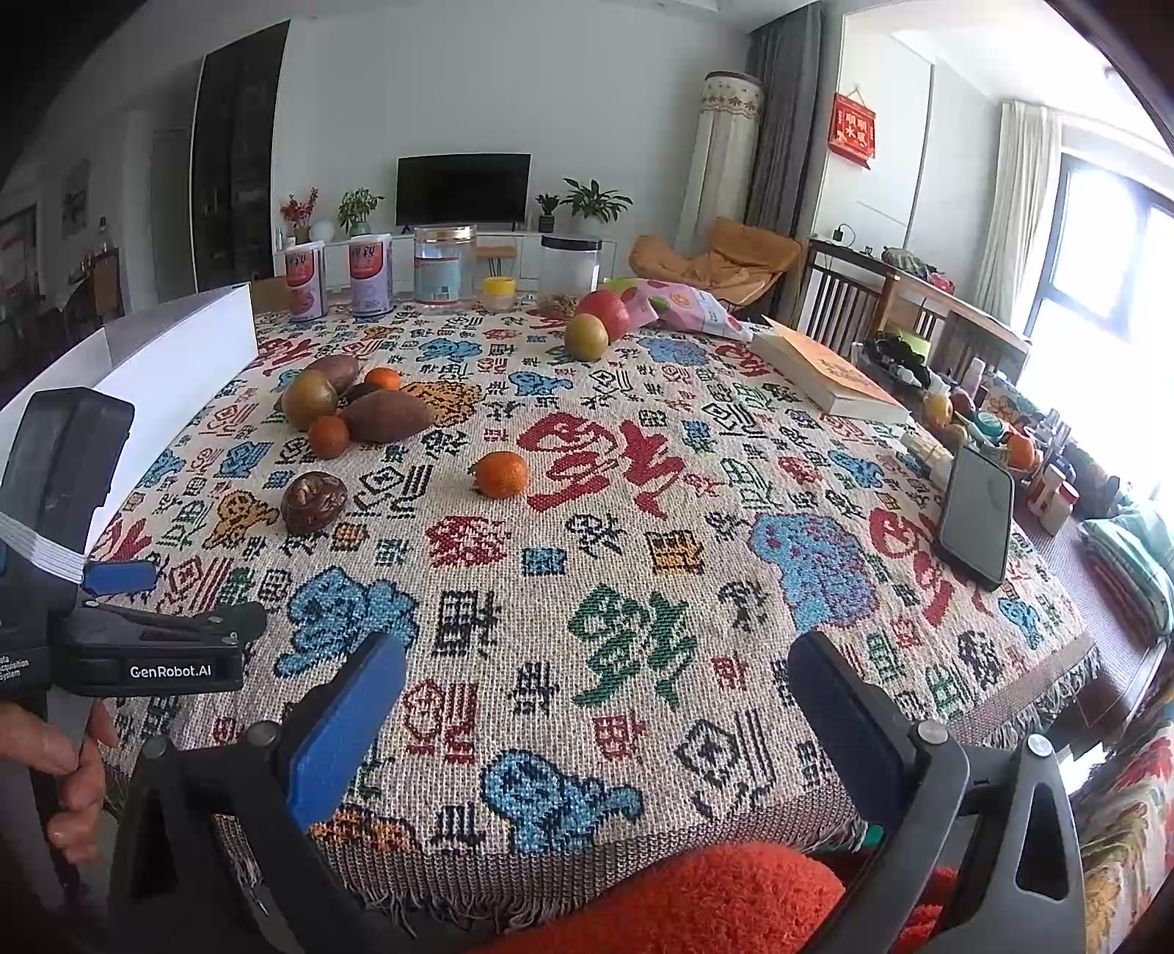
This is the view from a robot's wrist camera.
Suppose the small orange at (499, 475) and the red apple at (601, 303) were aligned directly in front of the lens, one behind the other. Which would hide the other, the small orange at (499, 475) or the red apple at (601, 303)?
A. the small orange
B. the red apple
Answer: A
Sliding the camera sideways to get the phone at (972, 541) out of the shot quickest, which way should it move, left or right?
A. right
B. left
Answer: B
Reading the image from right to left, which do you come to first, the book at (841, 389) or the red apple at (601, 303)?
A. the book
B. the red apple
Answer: A
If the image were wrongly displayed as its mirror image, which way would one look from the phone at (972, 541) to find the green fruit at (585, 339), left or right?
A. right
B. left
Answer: A
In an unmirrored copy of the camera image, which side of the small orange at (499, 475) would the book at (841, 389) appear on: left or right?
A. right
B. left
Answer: A
